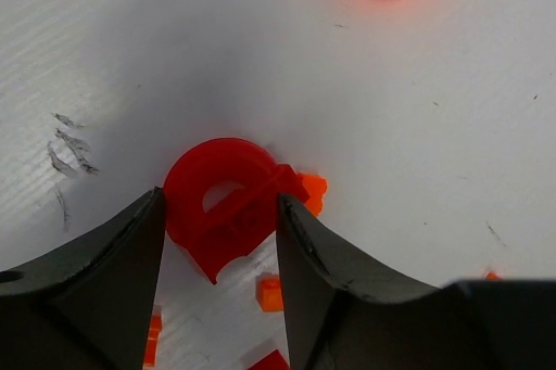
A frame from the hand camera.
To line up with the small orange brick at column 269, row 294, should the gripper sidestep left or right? Right.
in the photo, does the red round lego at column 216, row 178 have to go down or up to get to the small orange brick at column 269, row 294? Down.
